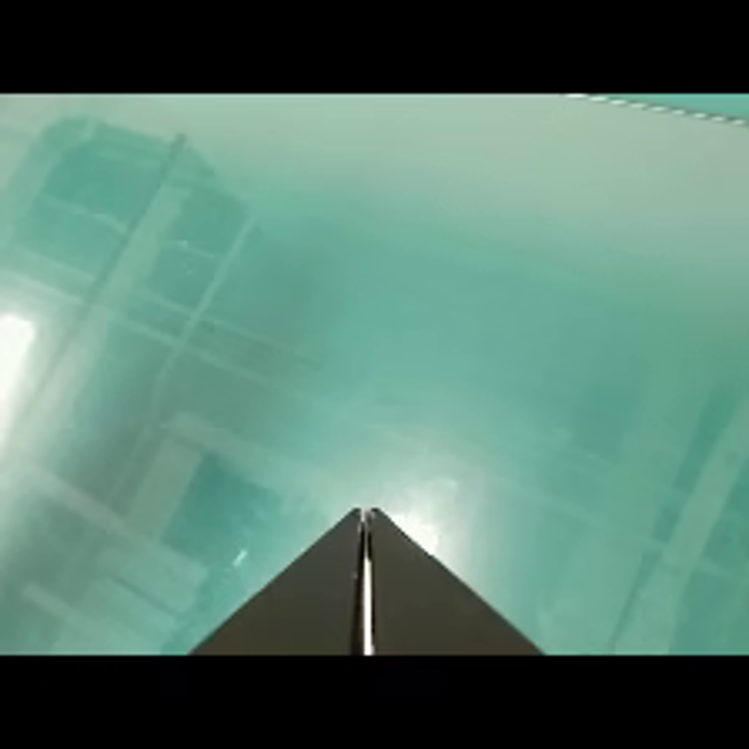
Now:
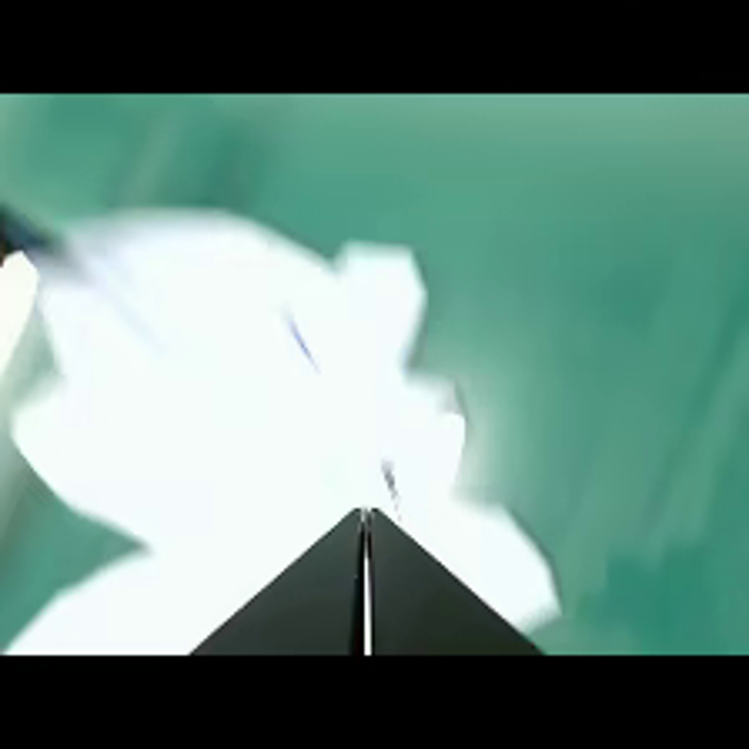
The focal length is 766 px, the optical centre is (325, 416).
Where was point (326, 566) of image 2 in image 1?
on the gripper
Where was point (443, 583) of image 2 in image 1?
on the gripper
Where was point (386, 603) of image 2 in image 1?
on the gripper
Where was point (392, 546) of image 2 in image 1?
on the gripper
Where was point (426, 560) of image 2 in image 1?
on the gripper
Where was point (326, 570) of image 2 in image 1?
on the gripper
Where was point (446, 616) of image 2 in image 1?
on the gripper
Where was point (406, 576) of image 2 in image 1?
on the gripper
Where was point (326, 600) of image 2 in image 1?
on the gripper
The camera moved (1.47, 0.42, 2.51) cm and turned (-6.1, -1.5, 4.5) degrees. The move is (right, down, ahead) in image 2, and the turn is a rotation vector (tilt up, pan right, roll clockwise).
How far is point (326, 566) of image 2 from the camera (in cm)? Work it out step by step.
In image 1: it moves with the camera, so can't triangulate
Estimated depth ≈ 13.4 cm
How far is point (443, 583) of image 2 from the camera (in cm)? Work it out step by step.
In image 1: it moves with the camera, so can't triangulate
Estimated depth ≈ 12.6 cm
